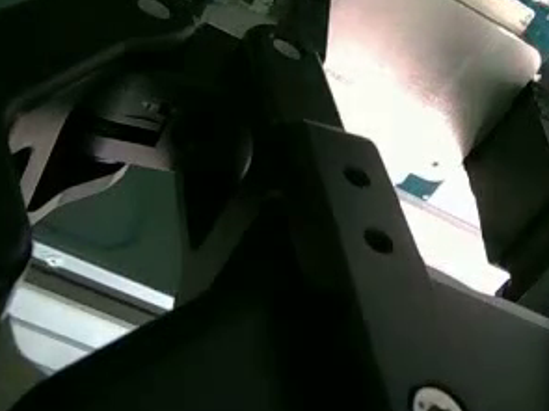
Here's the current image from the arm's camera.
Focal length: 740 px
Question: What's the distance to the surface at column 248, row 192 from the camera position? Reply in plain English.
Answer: It's about 9.4 centimeters away.

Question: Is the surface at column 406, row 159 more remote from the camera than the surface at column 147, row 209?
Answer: nope

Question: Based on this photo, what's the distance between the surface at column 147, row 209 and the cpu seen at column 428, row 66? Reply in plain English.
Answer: 18.6 centimeters or so.

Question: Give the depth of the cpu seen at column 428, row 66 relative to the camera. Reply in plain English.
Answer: Roughly 14.0 centimeters from the viewpoint.

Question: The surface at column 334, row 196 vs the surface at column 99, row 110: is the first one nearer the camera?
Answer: yep

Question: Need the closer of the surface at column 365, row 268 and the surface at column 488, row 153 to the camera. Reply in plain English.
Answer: The surface at column 365, row 268 is closest.

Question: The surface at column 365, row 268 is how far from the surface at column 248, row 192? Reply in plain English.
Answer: Close to 2.5 centimeters.

